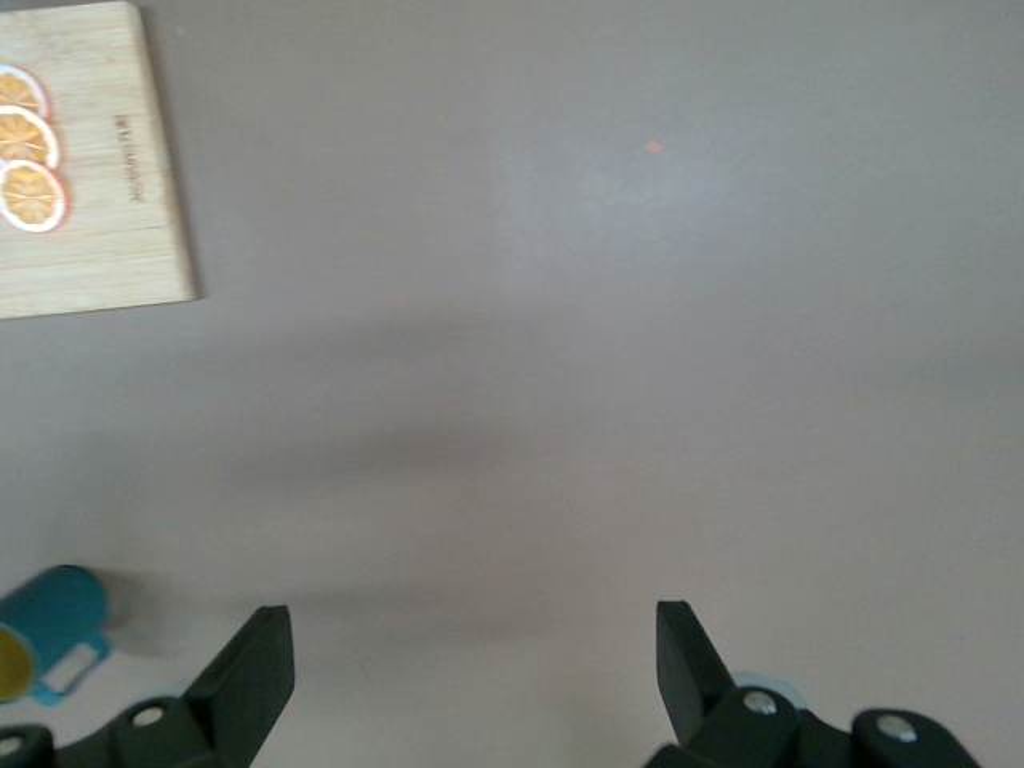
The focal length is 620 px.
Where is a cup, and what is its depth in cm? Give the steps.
Position in the image: (55, 615)
Opposite edges: (54, 567), (54, 704)
Apparent size = 704 - 567 = 137 px
Actual size ~ 12.3 cm
Depth = focal length * actual size / apparent size = 620 * 12.3 / 137 = 55.7 cm
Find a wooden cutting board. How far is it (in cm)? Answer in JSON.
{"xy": [116, 255], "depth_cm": 52.9}
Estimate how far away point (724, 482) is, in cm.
57.8
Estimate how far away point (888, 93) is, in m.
0.504
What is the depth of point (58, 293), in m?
0.537
